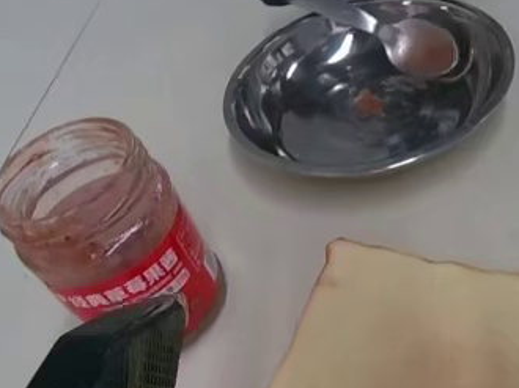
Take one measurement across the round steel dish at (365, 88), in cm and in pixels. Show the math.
Physical size ≈ 13.6 cm
Opposite edges: (230, 131), (509, 43)
Size in pixels = √((509 - 230)² + (131 - 43)²) = 293 px
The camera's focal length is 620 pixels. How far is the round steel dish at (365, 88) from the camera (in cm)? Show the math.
Distance = focal length · physical size / size in pixels = 620 · 13.6 / 293 = 28.8 cm
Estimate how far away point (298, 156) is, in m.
0.291
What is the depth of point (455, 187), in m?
0.262
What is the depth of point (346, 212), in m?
0.266
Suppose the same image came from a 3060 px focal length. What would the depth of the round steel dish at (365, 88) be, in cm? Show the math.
Distance = focal length · physical size / size in pixels = 3060 · 13.6 / 293 = 142.0 cm
